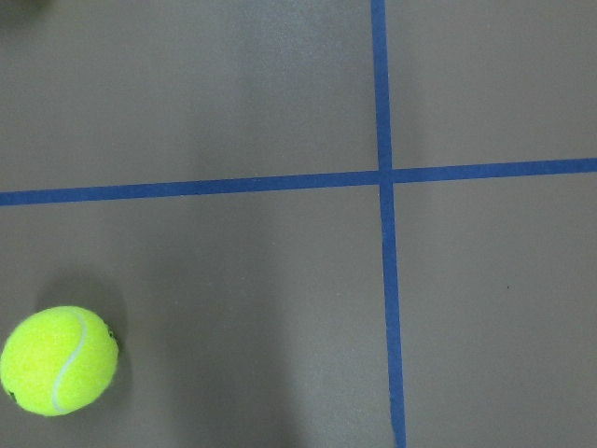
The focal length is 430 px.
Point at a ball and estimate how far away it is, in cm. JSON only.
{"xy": [57, 360], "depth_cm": 25.8}
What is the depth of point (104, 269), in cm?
32.0
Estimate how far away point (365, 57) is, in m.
0.31
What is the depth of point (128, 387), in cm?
32.1
